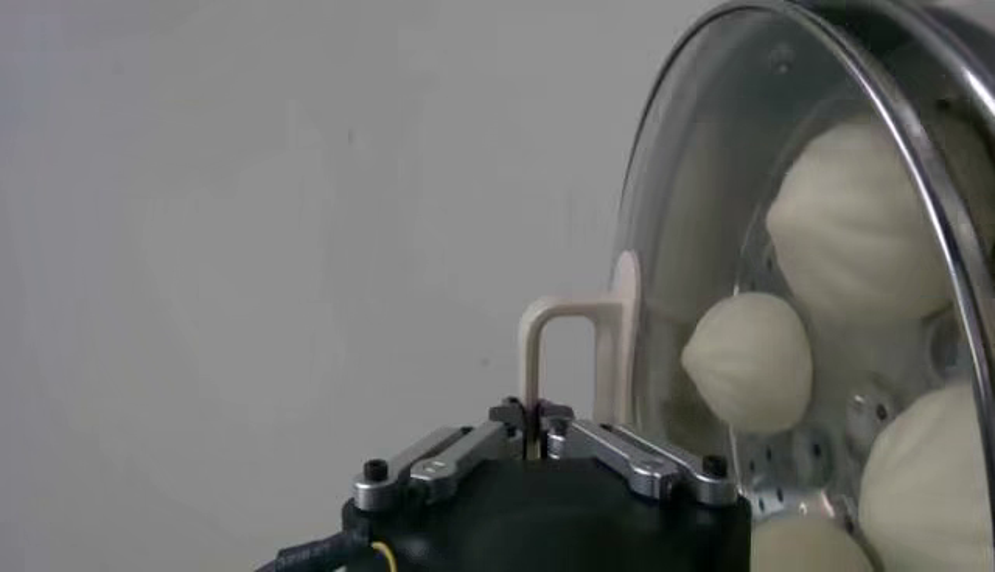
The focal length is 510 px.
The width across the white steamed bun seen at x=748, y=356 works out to 6.0 centimetres.
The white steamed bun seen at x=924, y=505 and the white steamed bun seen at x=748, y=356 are 13.2 centimetres apart.
